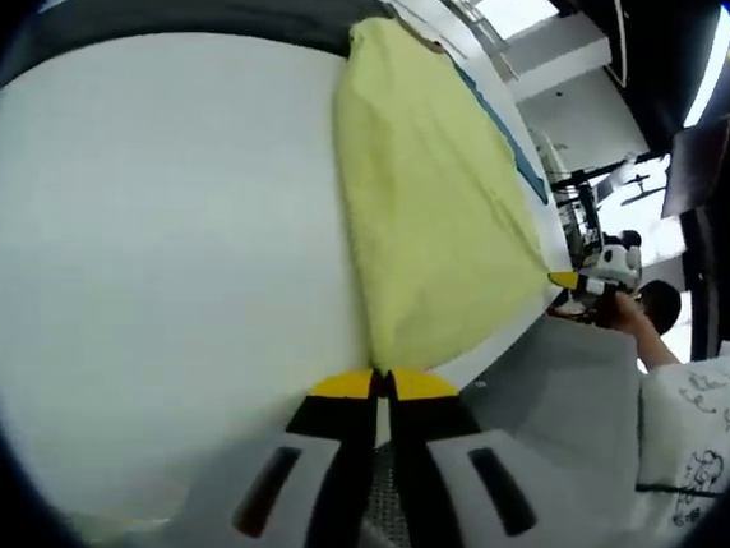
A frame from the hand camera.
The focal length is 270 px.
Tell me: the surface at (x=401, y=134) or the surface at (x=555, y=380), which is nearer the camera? surface at (x=401, y=134)
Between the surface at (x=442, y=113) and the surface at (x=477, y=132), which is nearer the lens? surface at (x=442, y=113)
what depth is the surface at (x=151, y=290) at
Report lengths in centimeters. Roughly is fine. 8
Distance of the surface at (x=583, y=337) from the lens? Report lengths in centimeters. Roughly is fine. 28
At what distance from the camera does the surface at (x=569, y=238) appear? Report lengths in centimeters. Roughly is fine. 173
